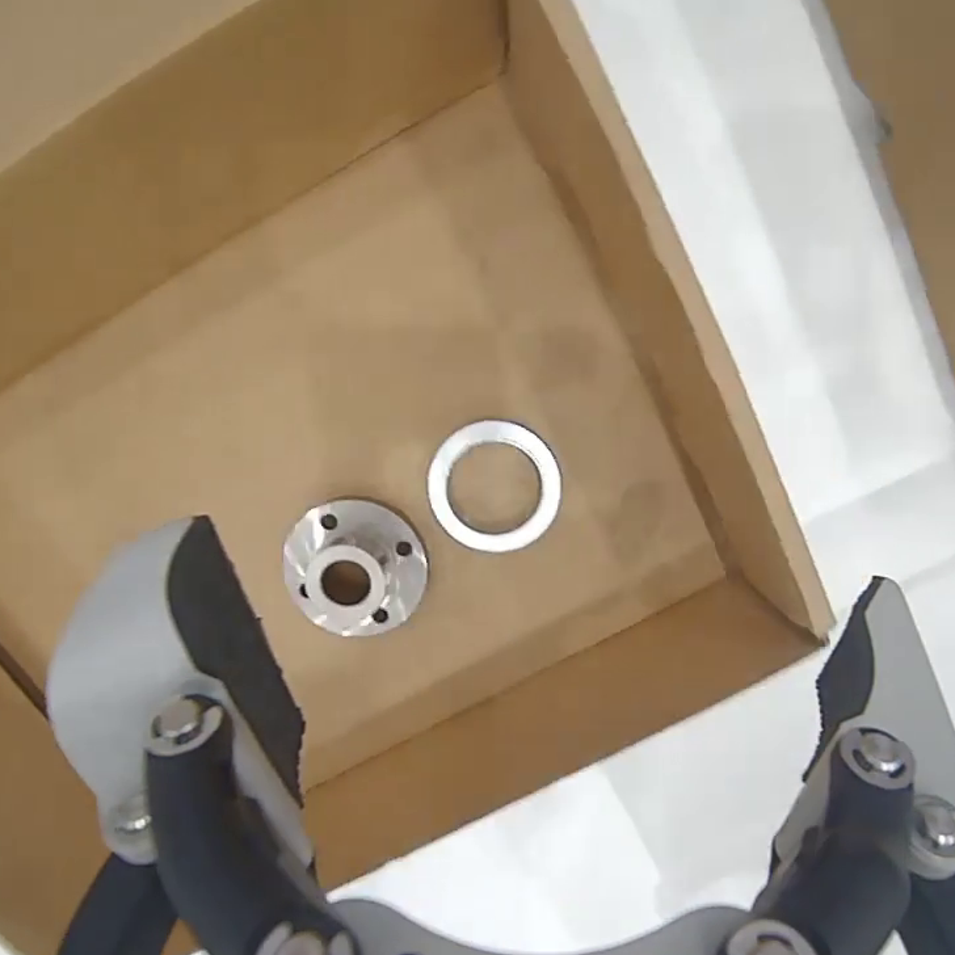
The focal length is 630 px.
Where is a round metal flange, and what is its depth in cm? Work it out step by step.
Location: (356, 568)
Edges: (284, 568), (426, 568)
Size in the image = 426 - 284 = 142 px
True size ~ 5.6 cm
Distance from the camera = focal length * true size / size in the image = 630 * 5.6 / 142 = 24.8 cm
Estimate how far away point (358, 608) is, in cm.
23.3
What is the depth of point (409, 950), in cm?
6.1
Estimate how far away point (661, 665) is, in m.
0.238
